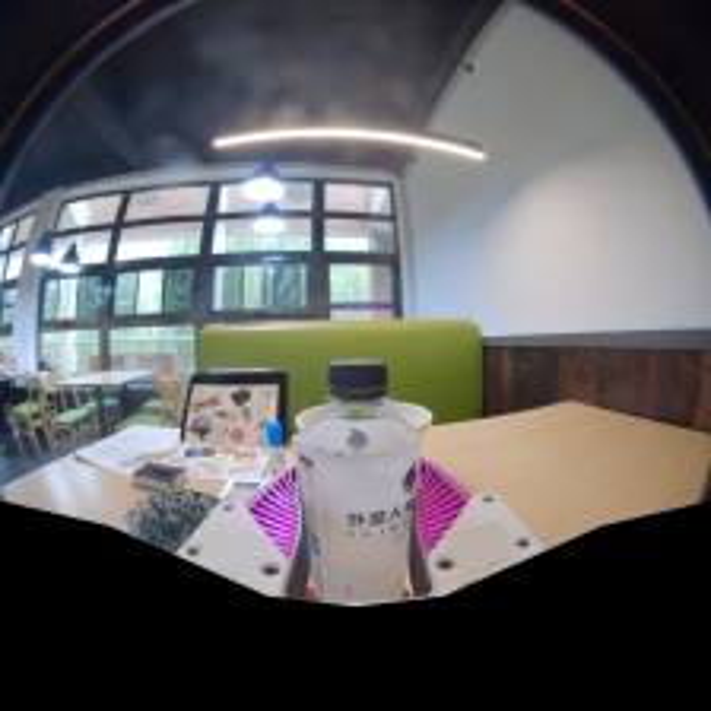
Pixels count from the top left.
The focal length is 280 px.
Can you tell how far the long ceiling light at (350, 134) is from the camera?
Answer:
~2.8 feet.
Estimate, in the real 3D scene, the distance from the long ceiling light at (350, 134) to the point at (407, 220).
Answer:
~7.8 feet.
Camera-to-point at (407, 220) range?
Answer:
~10.0 feet.
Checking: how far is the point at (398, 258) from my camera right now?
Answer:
~11.0 feet.
